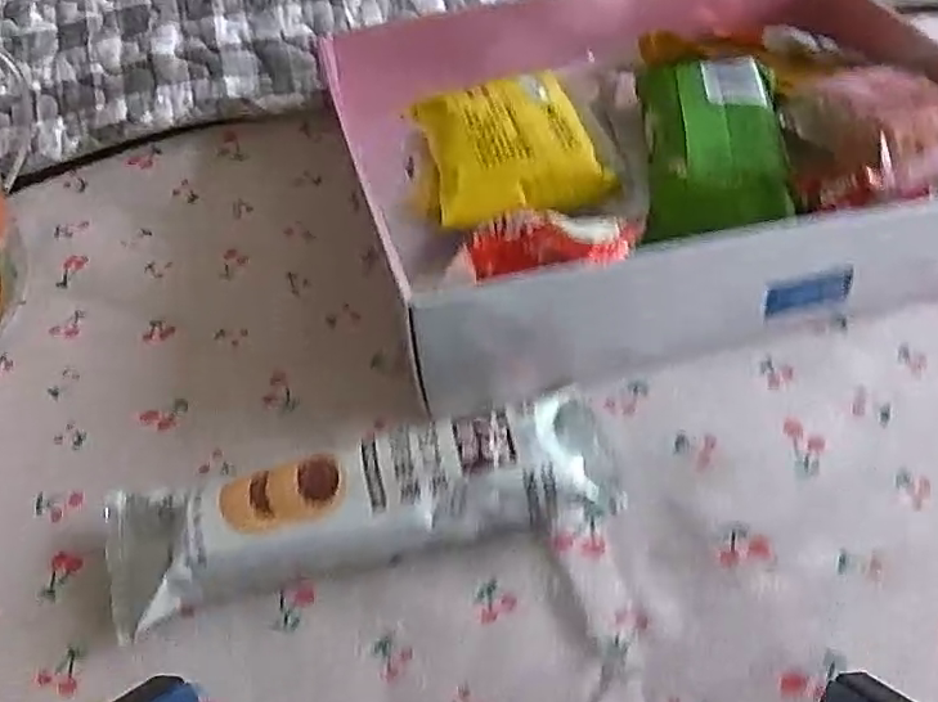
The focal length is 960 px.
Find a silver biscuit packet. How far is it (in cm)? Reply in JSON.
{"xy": [350, 513], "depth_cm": 24.3}
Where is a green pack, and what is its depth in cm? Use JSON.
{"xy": [712, 138], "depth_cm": 30.4}
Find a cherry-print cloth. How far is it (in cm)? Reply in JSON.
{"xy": [775, 562], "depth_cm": 24.7}
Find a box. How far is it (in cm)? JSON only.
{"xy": [903, 266], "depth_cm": 29.3}
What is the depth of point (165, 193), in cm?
38.6
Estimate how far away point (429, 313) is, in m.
0.258
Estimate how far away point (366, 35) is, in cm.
38.1
